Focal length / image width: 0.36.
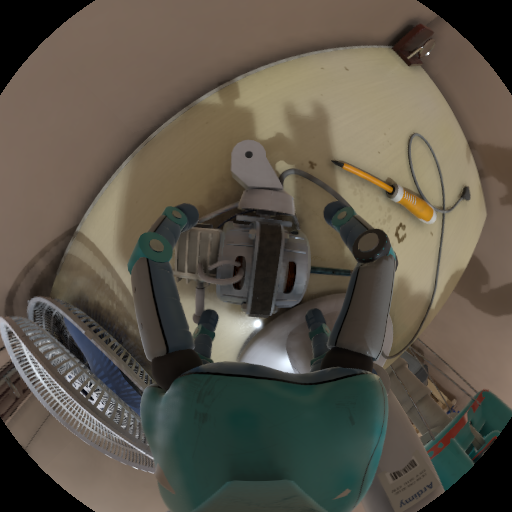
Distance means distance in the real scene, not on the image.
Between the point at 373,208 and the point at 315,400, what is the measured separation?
234 mm

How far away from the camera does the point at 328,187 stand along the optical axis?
142 millimetres

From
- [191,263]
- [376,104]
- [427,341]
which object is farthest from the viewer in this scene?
[427,341]

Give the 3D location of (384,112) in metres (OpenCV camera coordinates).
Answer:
(0.196, -0.219, 0.166)

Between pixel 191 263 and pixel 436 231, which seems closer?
pixel 191 263

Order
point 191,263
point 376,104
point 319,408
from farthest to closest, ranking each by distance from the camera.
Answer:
point 376,104 → point 191,263 → point 319,408

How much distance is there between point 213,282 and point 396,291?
269 millimetres

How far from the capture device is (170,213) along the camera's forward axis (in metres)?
0.080

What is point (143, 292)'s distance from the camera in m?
0.046

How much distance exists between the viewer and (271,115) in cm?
16.6

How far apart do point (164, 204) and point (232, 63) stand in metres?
0.196

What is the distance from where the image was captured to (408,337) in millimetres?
245

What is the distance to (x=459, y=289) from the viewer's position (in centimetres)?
48.0

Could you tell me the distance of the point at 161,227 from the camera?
69mm

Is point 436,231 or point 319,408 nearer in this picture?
point 319,408

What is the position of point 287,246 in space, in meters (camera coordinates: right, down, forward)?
(0.023, -0.007, 0.130)

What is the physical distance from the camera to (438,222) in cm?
20.5

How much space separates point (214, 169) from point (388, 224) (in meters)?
0.230

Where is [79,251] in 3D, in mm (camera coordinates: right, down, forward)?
(-260, -7, 178)

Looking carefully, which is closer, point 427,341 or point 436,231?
point 436,231

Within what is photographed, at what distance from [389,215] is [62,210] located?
1.412ft

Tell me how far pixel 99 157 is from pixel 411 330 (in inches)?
21.91

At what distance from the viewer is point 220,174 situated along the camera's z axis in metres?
0.177
